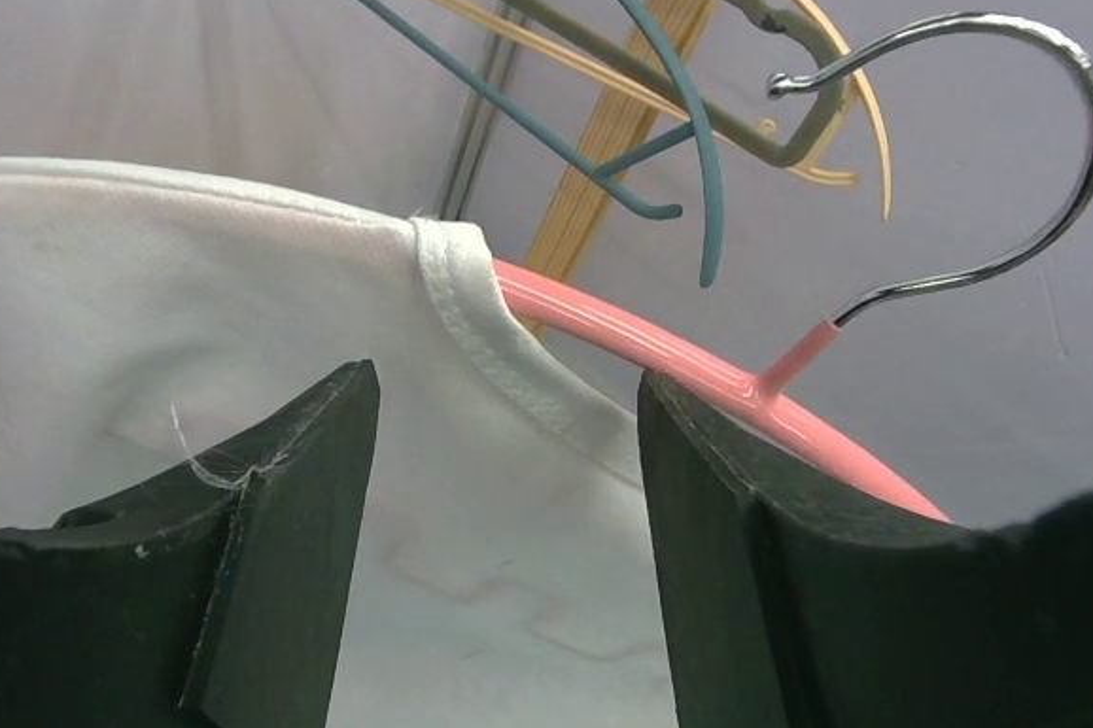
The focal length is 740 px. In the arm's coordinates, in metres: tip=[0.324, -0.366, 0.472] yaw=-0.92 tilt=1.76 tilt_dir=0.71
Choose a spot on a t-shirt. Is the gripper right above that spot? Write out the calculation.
T-shirt: pixel (114, 314)
Where the gripper would land: (505, 382)
Gap right in the picture ~ -0.083 m
Gap up in the picture ~ 0.019 m
Picture right, in the arm's axes = (cos(yaw), sin(yaw)) = (cos(-0.92), sin(-0.92)) = (0.606, -0.796)
Picture up, in the arm's axes = (-sin(yaw), cos(yaw)) = (0.796, 0.606)
Move = gap right * picture right + gap up * picture up = -0.083 * (0.606, -0.796) + 0.019 * (0.796, 0.606) = (-0.035, 0.078) m
Goal = tip + move = (0.324, -0.366) + (-0.035, 0.078) = (0.289, -0.288) m
Length of the move = sqrt((-0.035)**2 + 0.078**2) = 0.085 m
Lined up (within 0.02 m)? 0.085 >= 0.02, so no
